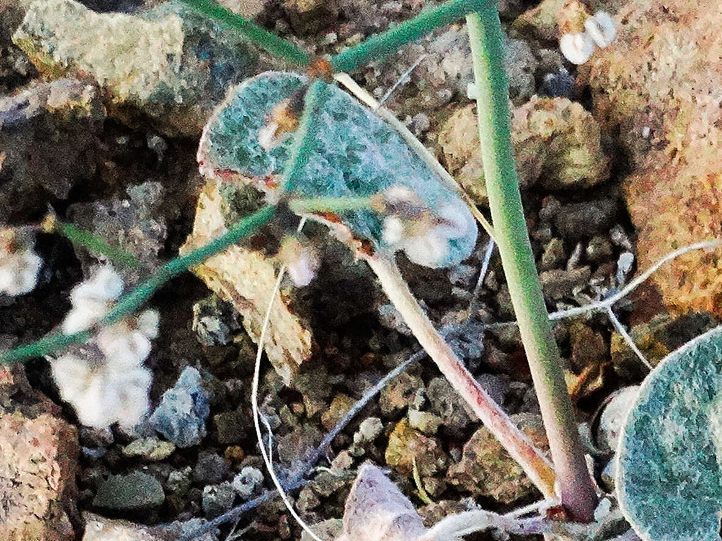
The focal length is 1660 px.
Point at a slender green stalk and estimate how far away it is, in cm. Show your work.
Pixel: (525, 264)
Endpoints: (476, 13), (577, 519)
Size in the image = √((577 - 476)² + (519 - 13)²) = 516 px
True size ≈ 3.2 cm
Distance from the camera = focal length · true size / size in the image = 1660 · 3.2 / 516 = 10.3 cm
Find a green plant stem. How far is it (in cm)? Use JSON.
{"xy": [112, 315], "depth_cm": 8.1}
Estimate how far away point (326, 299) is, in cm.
13.1
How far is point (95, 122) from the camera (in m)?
0.13
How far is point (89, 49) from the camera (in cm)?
13.4
